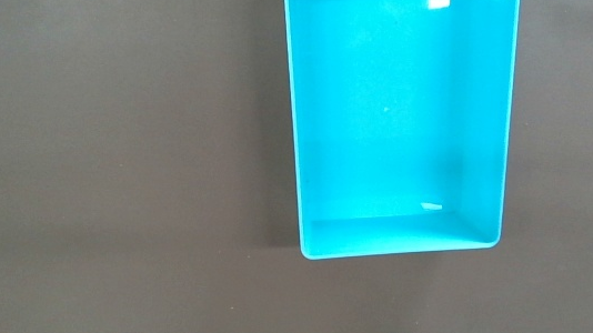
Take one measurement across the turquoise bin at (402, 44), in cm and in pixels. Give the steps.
Real size: about 26.0 cm
Opposite edges: (293, 113), (511, 100)
Apparent size = sqrt((511 - 293)^2 + (113 - 100)^2) = 218 px
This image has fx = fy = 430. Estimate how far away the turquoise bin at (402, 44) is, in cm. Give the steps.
Distance from the camera = focal length * real size / apparent size = 430 * 26.0 / 218 = 51.3 cm
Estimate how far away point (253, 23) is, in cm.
53.7
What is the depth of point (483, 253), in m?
0.63
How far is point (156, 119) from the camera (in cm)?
56.9
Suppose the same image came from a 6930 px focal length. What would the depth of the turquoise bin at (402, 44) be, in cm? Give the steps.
Distance from the camera = focal length * real size / apparent size = 6930 * 26.0 / 218 = 826.5 cm
